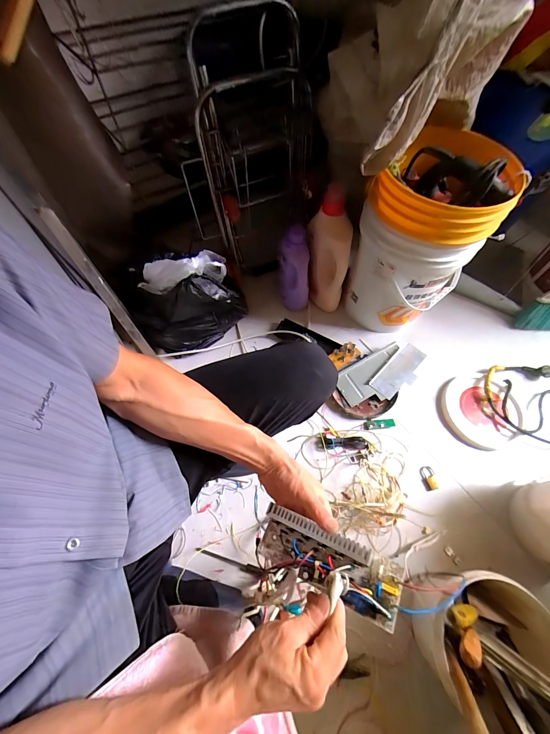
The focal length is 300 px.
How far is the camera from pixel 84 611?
310mm

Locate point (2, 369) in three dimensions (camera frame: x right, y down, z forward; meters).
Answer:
(-0.185, 0.002, 0.201)

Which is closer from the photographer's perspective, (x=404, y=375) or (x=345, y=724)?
(x=345, y=724)

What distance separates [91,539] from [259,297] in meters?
0.861

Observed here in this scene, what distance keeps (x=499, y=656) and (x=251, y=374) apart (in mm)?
642

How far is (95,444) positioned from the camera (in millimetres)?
298

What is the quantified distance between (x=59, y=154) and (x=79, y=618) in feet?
3.060

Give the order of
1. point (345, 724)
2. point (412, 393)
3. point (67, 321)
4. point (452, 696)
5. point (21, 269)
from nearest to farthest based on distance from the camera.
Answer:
point (21, 269) → point (67, 321) → point (452, 696) → point (345, 724) → point (412, 393)

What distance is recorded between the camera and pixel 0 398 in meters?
0.200

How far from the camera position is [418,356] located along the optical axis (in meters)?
0.905

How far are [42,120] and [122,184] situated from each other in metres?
0.182

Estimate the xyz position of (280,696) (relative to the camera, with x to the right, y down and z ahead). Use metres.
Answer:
(0.005, 0.305, 0.274)

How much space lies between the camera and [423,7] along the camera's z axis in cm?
50.0

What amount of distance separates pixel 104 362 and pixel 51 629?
24.4cm

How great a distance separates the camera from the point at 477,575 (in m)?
0.567

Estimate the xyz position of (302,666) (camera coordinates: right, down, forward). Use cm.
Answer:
(2.7, 28.7, 28.3)

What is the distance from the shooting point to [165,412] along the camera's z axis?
38.6 centimetres

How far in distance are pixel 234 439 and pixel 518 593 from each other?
0.618 metres

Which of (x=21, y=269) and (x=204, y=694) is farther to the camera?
(x=204, y=694)

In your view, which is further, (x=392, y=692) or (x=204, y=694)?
(x=392, y=692)

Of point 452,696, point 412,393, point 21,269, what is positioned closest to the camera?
point 21,269

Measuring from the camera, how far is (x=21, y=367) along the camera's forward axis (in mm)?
214

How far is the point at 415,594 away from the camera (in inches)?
24.92
